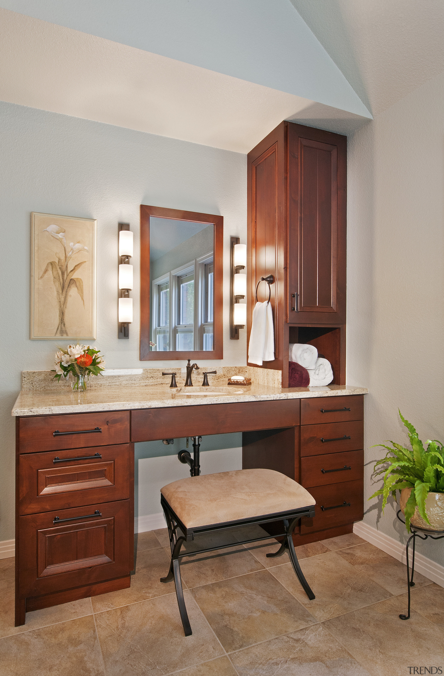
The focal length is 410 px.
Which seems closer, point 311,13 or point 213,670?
point 213,670

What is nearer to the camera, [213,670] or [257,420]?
[213,670]

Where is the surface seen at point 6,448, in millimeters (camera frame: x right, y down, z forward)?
(-1185, 608, 2260)

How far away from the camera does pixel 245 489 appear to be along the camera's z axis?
181 cm

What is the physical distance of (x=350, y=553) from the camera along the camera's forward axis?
2.25m

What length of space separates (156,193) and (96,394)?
4.35 ft

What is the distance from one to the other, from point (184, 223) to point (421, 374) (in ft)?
5.50

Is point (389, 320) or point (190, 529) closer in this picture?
point (190, 529)

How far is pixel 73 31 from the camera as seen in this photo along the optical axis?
173 cm

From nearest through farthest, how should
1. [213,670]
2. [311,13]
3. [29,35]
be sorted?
[213,670]
[29,35]
[311,13]

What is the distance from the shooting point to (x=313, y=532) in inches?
92.2

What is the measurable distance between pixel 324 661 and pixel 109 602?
92 centimetres

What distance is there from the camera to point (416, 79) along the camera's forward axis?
2102 mm

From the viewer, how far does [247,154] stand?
2881 mm

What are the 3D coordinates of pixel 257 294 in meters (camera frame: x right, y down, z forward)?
(0.24, -0.29, 2.75)

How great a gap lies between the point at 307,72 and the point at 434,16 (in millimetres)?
612

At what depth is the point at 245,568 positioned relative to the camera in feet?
6.90

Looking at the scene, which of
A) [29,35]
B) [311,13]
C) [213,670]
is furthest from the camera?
[311,13]

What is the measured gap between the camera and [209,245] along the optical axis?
277cm

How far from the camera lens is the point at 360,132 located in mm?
2537

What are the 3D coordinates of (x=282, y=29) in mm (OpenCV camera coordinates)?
(315, -1601, 2133)

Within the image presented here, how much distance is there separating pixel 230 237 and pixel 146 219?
0.59 metres

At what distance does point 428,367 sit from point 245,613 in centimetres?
143
